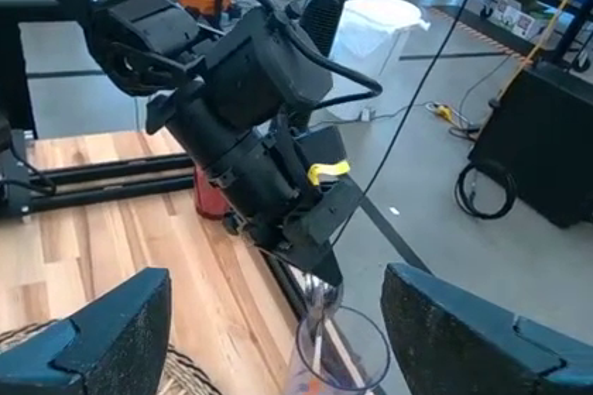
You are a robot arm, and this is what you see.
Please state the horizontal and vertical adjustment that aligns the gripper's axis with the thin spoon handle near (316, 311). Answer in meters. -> You'd move 0.063 meters to the right and 0.200 meters down.
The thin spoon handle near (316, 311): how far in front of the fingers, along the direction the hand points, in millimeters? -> Around 278 millimeters to go.
